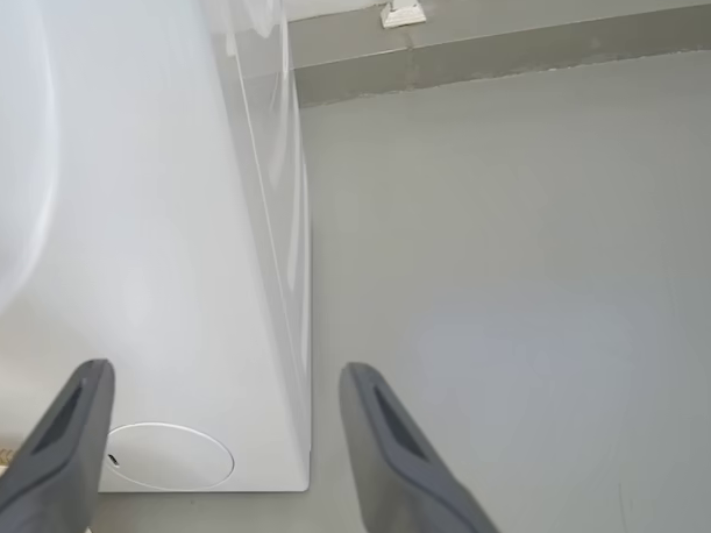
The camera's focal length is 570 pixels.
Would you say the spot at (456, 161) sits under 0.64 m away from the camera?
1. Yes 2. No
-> 2
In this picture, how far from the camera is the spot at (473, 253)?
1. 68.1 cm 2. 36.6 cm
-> 1
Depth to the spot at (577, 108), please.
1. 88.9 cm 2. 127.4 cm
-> 1
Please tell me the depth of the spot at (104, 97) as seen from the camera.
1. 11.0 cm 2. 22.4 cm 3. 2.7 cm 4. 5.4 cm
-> 2
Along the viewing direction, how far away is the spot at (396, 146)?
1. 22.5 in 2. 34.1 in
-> 2
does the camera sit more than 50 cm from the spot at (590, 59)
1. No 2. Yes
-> 2
